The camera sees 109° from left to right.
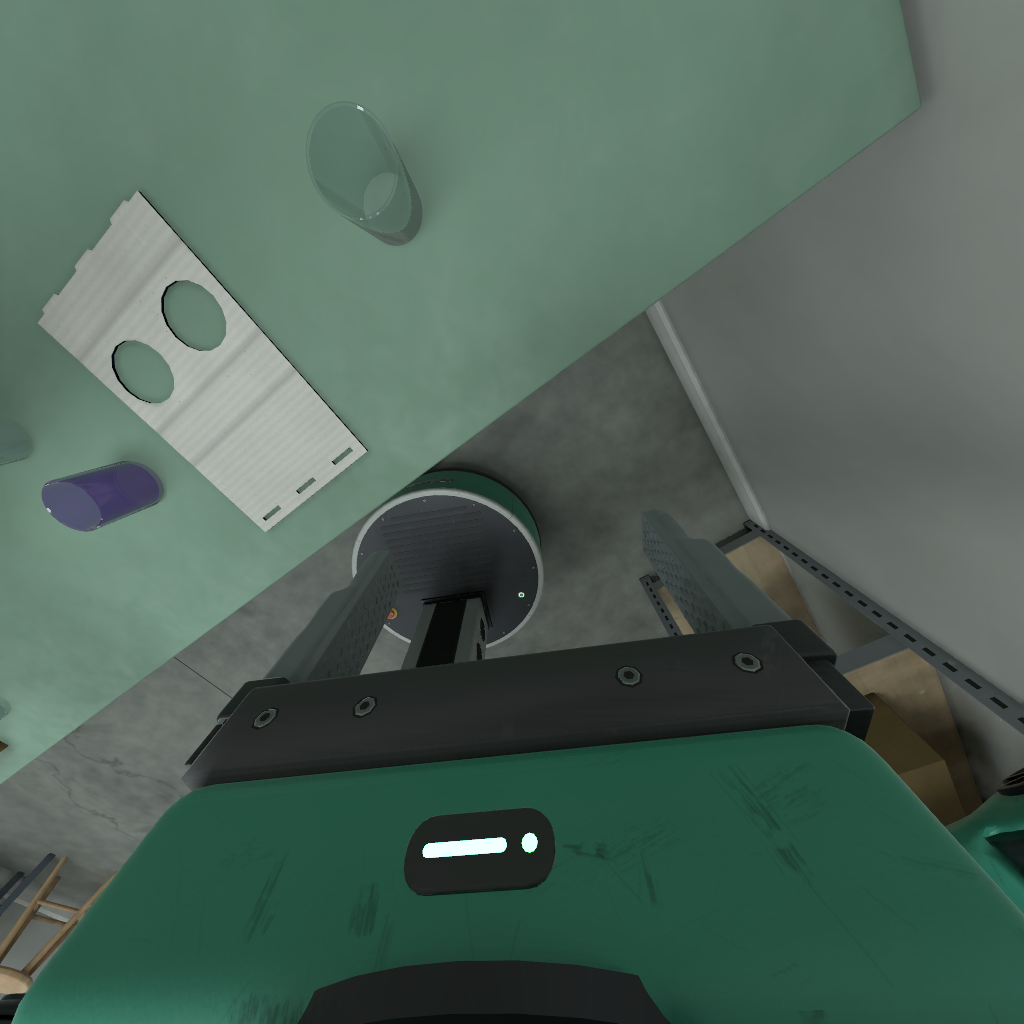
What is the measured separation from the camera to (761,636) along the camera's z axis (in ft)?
0.226

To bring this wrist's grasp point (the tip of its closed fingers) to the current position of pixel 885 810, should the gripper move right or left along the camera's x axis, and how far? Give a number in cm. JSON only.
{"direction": "right", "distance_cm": 4.2}

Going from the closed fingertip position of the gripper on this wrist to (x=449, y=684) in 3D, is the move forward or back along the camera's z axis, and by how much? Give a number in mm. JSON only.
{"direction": "back", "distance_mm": 92}

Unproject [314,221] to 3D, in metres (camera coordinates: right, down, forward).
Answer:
(-0.169, -0.248, 0.311)

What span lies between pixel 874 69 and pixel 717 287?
17.44 inches

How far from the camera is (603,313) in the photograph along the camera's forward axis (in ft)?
1.098

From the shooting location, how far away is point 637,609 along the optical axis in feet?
4.756

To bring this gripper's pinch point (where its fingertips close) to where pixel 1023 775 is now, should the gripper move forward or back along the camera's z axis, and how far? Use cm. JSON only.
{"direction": "forward", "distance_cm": 4.0}

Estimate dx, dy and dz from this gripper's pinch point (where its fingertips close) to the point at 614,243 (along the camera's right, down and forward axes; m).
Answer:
(0.086, -0.249, 0.150)

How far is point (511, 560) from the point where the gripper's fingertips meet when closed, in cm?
90.0

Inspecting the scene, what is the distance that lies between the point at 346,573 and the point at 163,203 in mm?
1253

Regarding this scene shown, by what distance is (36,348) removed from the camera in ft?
1.164

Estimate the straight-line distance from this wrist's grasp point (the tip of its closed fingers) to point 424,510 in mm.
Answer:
868

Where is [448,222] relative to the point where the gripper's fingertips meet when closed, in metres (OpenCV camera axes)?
(-0.056, -0.264, 0.146)

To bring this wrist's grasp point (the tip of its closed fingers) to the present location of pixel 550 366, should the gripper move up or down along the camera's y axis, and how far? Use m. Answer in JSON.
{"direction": "up", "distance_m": 0.159}

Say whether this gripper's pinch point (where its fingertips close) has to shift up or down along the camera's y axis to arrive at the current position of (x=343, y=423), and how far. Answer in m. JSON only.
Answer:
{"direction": "up", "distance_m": 0.109}

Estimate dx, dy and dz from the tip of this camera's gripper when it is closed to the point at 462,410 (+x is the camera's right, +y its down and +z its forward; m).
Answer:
(-0.053, -0.121, 0.208)

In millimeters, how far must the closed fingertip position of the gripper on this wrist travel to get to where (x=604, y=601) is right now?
1366

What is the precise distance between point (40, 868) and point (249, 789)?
4136 mm

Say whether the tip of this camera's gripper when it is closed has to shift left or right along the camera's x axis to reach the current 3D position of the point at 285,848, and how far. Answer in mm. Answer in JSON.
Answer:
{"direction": "left", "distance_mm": 33}
